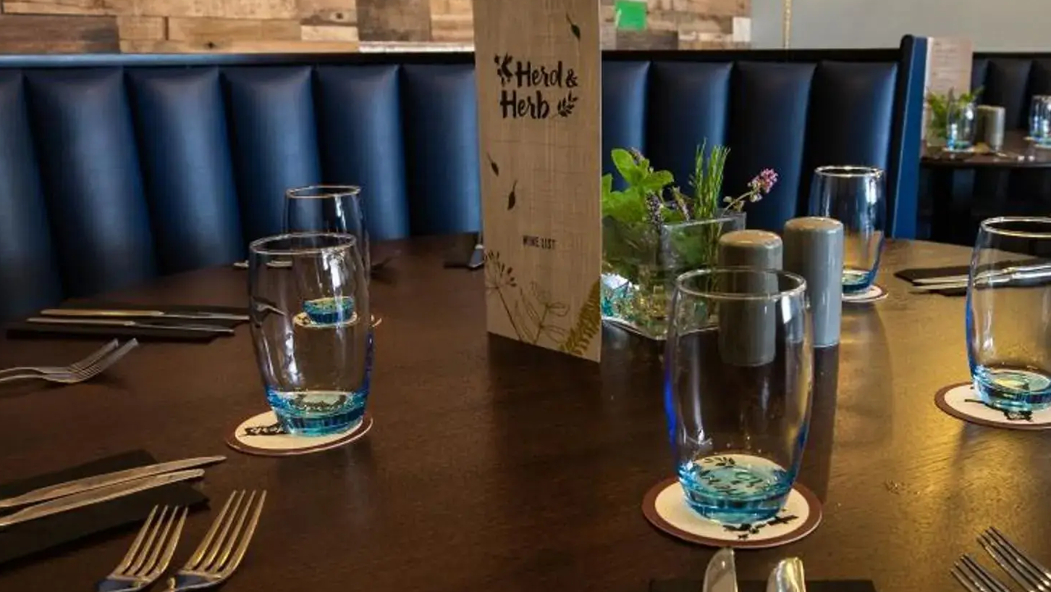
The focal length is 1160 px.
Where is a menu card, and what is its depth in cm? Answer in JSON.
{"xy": [543, 158], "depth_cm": 68.3}
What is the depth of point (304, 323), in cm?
56.2
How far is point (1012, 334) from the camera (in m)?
0.598
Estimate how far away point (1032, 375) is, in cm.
60.1
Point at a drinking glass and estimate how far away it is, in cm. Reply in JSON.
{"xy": [738, 388], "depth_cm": 45.2}
